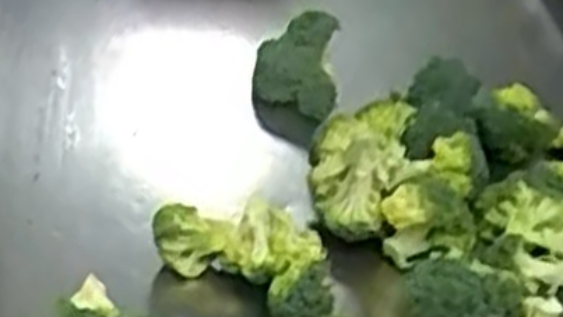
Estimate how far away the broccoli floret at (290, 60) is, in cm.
83.1
